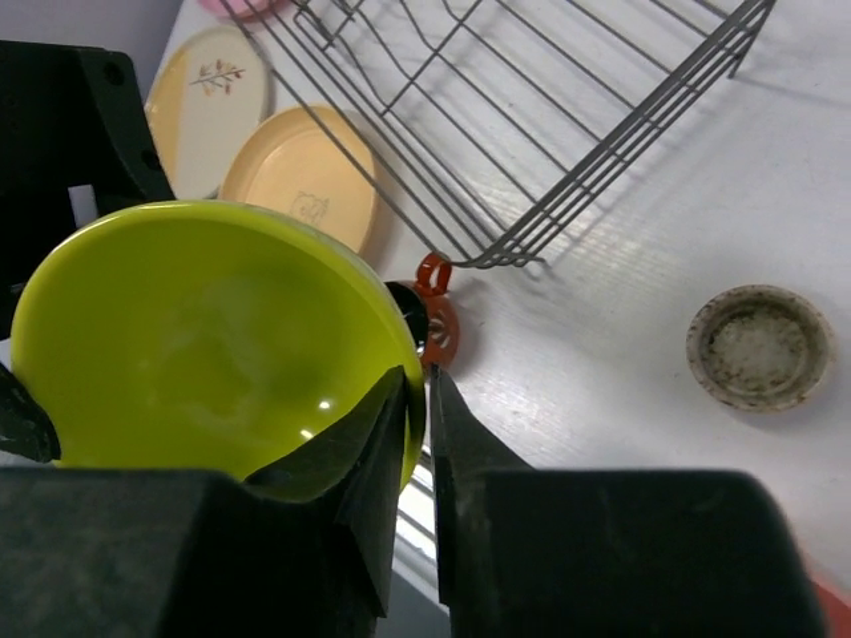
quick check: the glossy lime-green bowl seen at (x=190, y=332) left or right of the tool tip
left
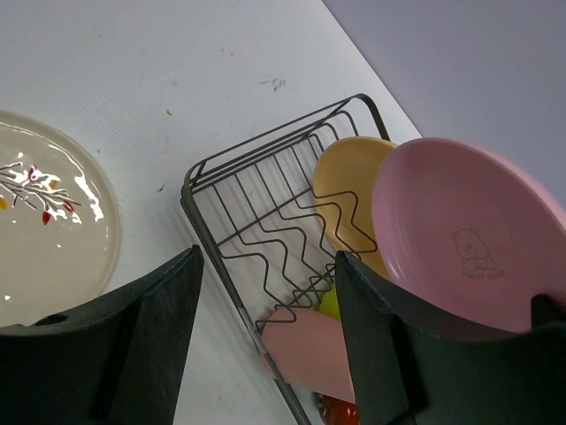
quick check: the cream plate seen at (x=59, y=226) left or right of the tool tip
left
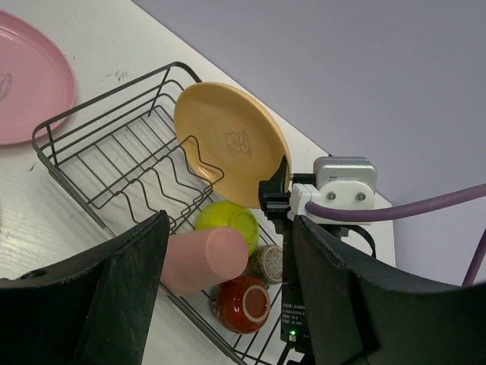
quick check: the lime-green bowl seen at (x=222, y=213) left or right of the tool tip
left
